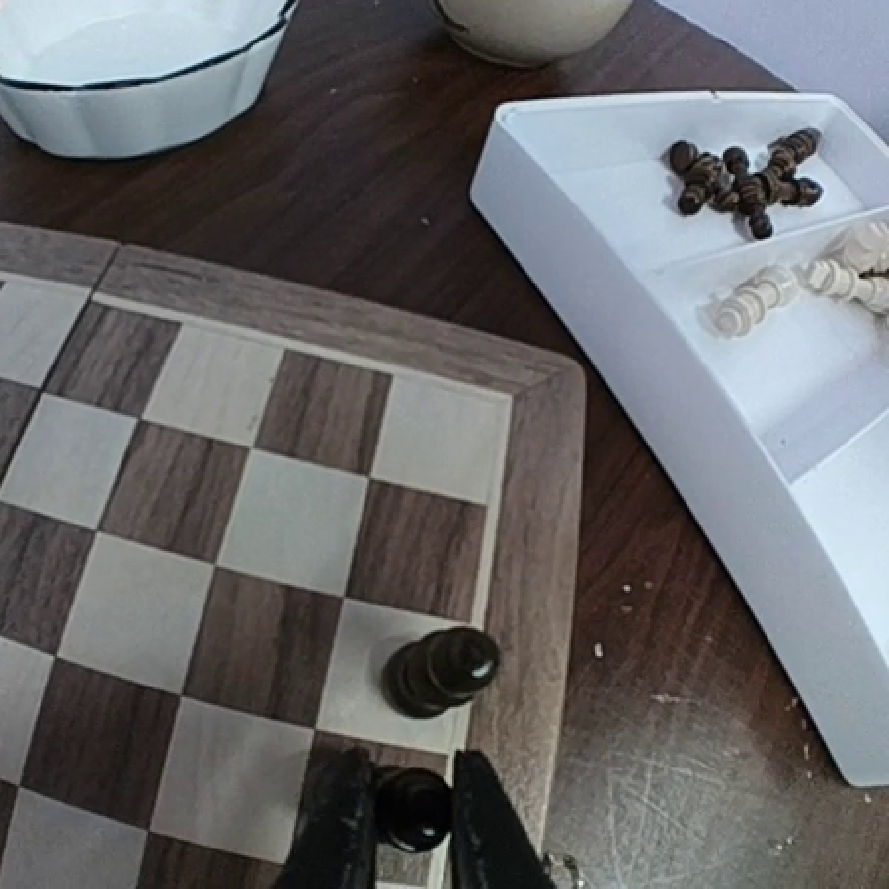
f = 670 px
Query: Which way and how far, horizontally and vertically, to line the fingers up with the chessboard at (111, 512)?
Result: left by 2.8 in, then up by 0.4 in
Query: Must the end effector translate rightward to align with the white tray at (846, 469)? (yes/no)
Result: yes
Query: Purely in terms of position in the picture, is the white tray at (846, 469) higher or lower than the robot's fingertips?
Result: higher
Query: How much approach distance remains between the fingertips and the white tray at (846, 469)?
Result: 5.3 in
